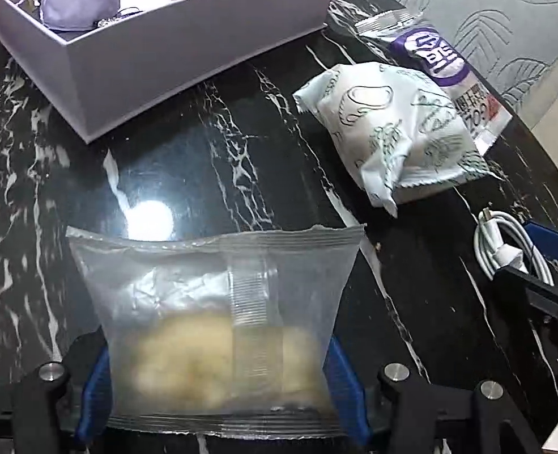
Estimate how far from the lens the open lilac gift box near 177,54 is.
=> 161 mm.
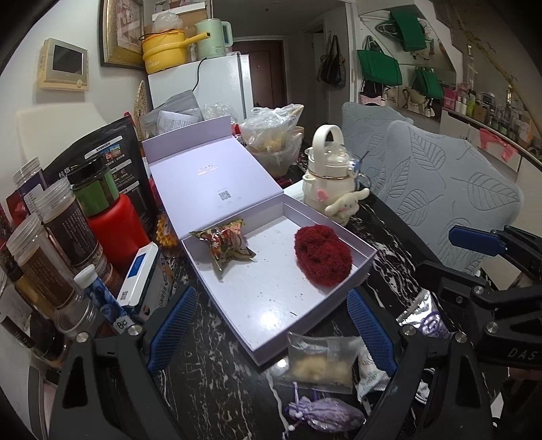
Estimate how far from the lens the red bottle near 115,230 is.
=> 247 mm.
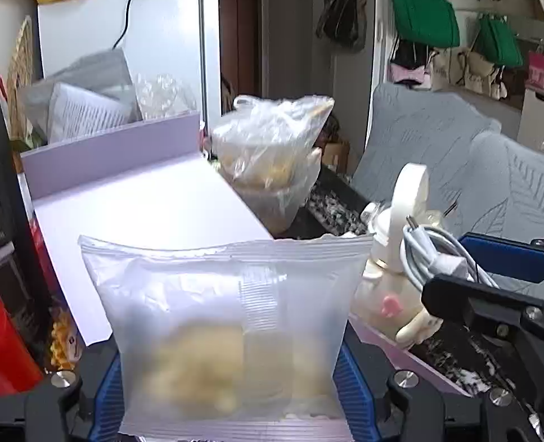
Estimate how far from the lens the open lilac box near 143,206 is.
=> 351 mm.
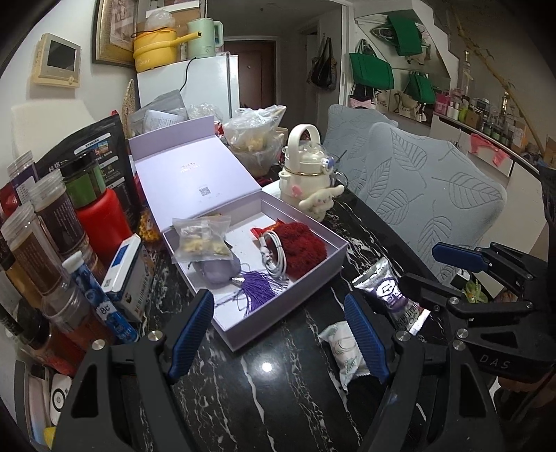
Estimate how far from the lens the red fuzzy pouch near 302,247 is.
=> 299 mm.
